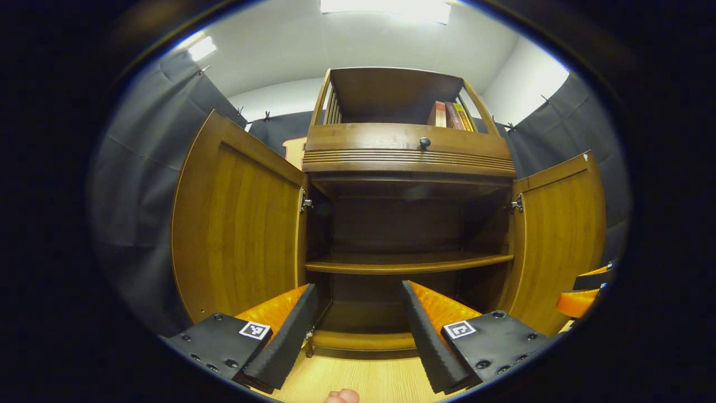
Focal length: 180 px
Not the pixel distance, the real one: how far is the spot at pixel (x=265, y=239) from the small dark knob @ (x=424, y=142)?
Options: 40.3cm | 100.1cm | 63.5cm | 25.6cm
40.3cm
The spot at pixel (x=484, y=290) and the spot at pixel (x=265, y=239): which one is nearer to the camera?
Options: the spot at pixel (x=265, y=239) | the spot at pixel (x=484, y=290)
the spot at pixel (x=265, y=239)
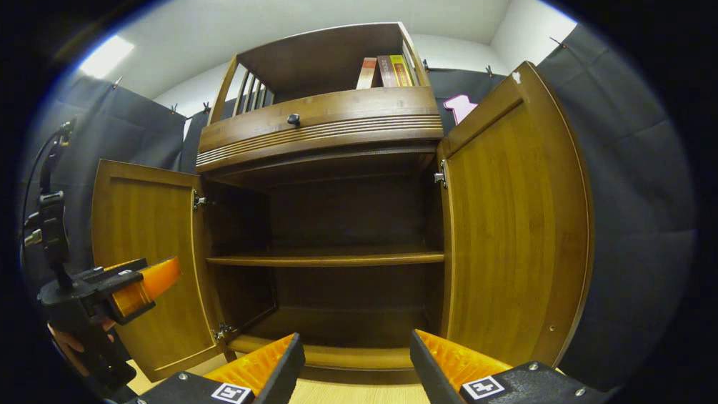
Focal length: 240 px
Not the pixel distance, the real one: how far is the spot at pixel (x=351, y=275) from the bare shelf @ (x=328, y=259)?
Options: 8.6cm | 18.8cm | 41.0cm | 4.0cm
41.0cm
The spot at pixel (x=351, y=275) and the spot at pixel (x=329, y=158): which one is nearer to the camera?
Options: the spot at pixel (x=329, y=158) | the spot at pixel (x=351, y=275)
the spot at pixel (x=329, y=158)
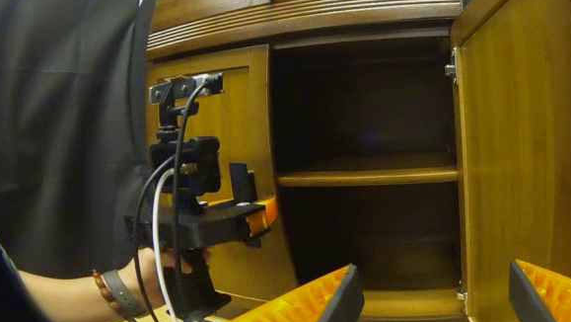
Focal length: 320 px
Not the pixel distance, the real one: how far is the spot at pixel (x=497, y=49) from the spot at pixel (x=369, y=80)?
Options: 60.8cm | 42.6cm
60.8cm
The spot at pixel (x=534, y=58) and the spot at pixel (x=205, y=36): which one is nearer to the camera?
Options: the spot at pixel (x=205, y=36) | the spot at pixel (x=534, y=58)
the spot at pixel (x=534, y=58)
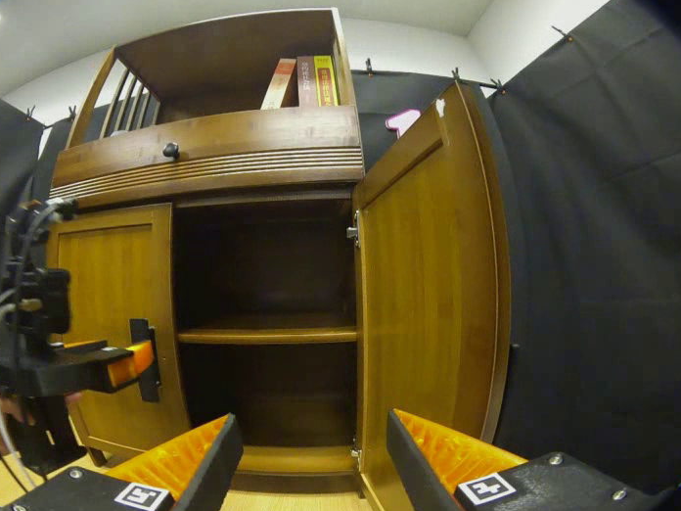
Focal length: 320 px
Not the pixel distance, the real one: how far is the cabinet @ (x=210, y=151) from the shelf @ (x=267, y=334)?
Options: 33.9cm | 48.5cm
33.9cm
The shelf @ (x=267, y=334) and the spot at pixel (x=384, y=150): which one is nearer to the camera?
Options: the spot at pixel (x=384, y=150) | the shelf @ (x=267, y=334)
the shelf @ (x=267, y=334)
